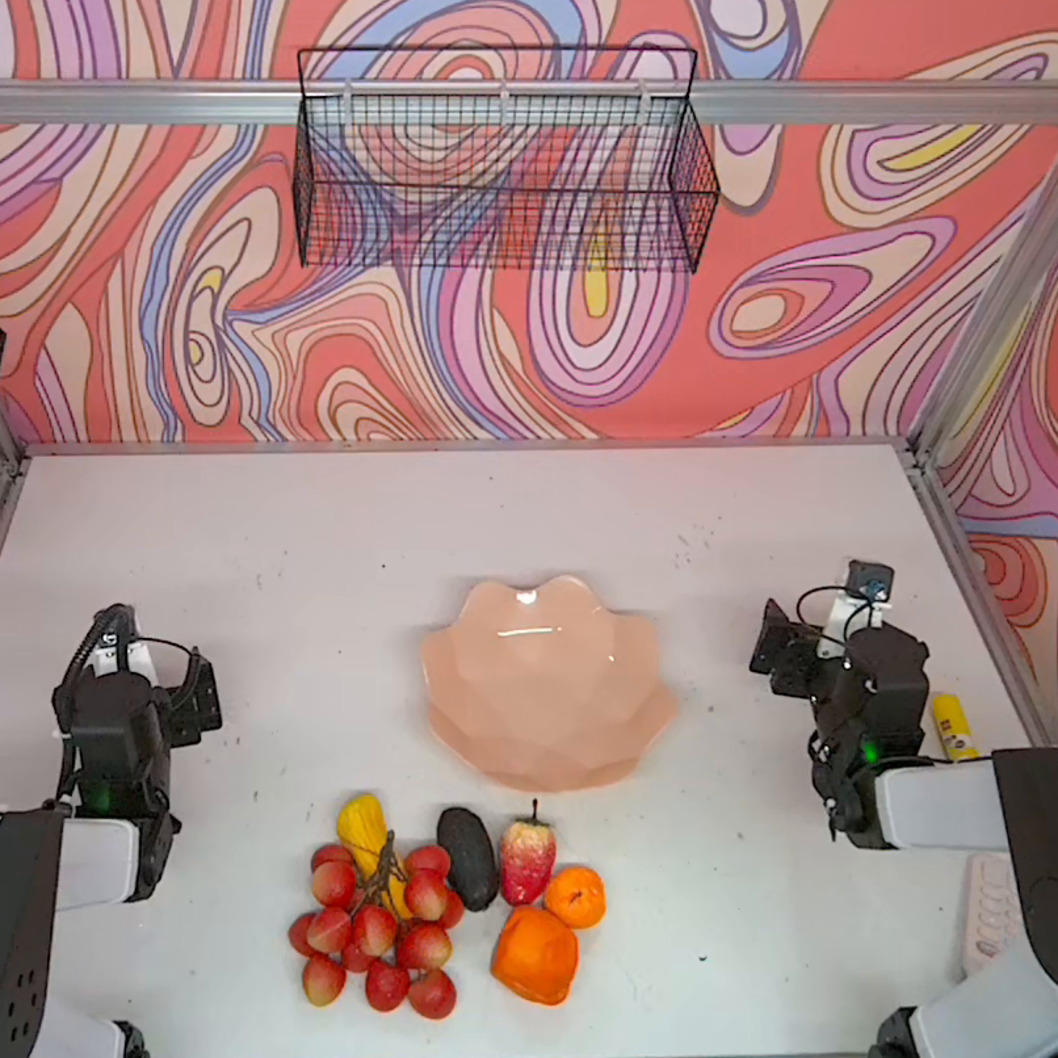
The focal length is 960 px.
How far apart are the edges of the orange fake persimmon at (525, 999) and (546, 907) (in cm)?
7.2
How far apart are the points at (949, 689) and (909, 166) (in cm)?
54.9
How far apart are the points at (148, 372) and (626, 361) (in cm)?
59.2
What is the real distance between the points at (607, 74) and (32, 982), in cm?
89.6
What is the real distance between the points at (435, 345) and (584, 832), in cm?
59.6
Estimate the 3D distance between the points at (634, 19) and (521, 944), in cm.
83.2
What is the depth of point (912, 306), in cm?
114.0
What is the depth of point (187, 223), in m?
1.044
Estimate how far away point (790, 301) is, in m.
1.138
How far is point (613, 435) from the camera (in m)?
1.272
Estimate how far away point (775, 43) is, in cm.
91.4
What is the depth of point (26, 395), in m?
1.214
